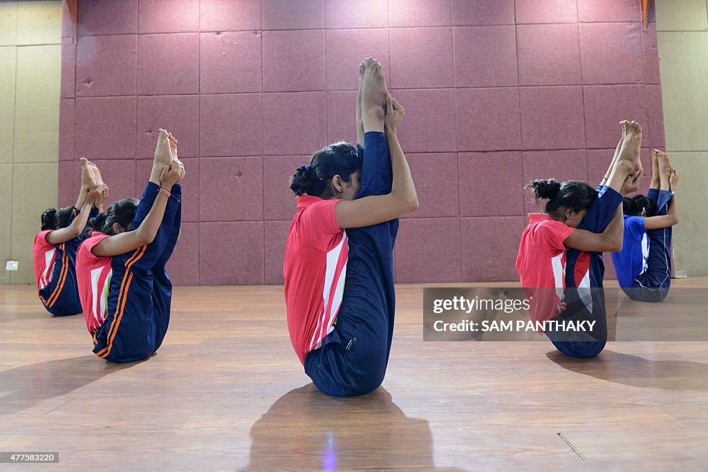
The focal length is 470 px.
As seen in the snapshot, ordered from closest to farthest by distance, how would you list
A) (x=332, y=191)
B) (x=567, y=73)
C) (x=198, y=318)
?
(x=332, y=191) → (x=198, y=318) → (x=567, y=73)

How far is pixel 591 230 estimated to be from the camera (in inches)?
71.6

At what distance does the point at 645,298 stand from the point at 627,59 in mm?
3230

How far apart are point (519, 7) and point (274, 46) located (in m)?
2.86

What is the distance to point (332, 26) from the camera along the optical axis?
17.9 feet

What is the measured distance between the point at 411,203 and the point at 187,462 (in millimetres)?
827

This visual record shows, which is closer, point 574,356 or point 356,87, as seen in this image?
point 574,356

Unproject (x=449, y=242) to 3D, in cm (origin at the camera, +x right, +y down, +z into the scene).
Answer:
(107, 7, 527)

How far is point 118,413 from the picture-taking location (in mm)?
1308

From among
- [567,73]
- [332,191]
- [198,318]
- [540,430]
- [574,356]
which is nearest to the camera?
[540,430]

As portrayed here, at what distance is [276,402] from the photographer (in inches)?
54.9

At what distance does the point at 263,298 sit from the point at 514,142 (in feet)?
10.8

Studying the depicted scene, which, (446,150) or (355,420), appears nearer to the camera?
(355,420)

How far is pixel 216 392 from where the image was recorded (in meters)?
1.51

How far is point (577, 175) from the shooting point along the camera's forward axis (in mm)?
5270

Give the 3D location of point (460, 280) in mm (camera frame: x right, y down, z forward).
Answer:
(1182, 501, 5234)

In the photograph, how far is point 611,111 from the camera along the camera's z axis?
5.28 meters

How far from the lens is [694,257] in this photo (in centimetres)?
536

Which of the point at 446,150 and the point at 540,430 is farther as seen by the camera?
the point at 446,150

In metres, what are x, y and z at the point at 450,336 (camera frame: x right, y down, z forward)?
(0.48, 0.50, 2.35)

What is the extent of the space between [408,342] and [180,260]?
3.78 metres

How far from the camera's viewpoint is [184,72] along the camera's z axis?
544 cm

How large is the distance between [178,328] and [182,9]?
433cm
